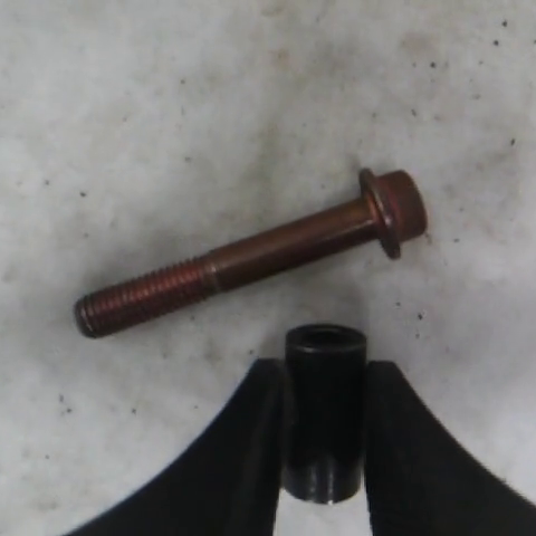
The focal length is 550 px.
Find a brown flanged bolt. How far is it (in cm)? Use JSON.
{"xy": [258, 251], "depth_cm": 11.3}
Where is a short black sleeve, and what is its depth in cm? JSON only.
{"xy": [324, 437], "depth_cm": 10.7}
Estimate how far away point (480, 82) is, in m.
0.12
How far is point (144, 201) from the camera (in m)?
0.12
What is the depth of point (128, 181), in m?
0.12
